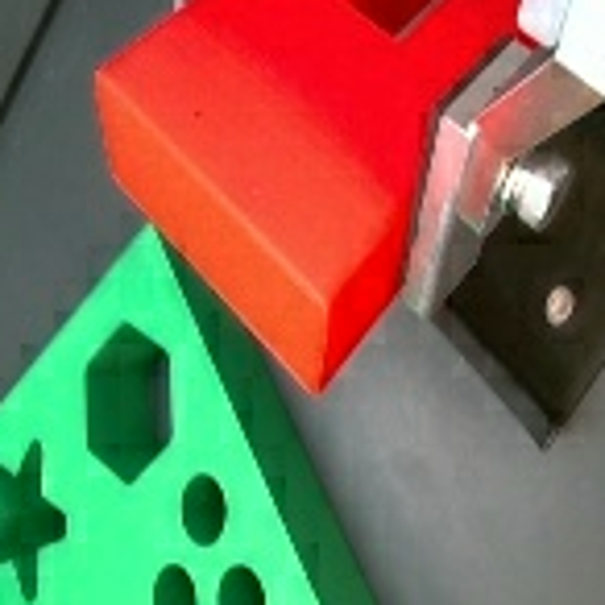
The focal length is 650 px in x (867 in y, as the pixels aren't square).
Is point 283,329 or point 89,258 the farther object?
point 89,258

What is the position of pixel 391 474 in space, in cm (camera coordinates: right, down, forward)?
(3.9, 5.6, 28.8)

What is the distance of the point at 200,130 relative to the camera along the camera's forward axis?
5.18 inches

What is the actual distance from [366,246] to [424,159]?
16 millimetres

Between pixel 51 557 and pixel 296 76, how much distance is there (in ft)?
0.755

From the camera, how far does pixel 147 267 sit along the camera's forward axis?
0.286 m

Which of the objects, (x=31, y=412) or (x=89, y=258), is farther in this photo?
(x=89, y=258)

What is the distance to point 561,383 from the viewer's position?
256 mm

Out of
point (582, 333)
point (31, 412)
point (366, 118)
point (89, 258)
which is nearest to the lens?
point (366, 118)

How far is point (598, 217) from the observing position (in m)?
0.255

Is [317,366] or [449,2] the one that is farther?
[449,2]

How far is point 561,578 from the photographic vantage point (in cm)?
25.9

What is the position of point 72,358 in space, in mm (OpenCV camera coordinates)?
(-108, 20, 300)

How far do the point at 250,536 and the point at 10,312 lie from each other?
0.695 feet

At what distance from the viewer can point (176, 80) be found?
13.7 centimetres

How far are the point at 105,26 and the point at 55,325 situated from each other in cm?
13.4

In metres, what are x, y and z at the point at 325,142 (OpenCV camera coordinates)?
(0.005, -0.025, 0.133)

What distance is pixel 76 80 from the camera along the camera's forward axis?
0.377 meters

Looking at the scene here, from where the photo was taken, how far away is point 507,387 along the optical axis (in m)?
0.211

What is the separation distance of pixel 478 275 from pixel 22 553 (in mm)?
239

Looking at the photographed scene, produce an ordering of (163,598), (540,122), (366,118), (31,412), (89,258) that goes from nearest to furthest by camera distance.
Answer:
1. (540,122)
2. (366,118)
3. (163,598)
4. (31,412)
5. (89,258)

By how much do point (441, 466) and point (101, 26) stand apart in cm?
26.4

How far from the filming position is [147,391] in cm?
33.5
